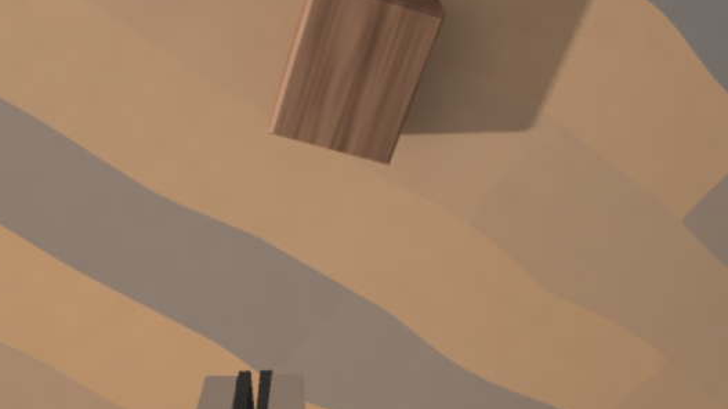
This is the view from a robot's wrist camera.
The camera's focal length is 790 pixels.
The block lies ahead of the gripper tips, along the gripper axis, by 0.073 metres.
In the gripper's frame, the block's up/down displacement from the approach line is 0.012 metres up.
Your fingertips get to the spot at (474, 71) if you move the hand 0.040 metres to the right, 0.003 metres up and 0.088 metres forward.
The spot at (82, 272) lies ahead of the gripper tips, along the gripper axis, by 0.084 metres.
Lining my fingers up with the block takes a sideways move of 0.014 metres to the right.
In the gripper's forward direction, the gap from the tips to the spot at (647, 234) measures 0.085 metres.
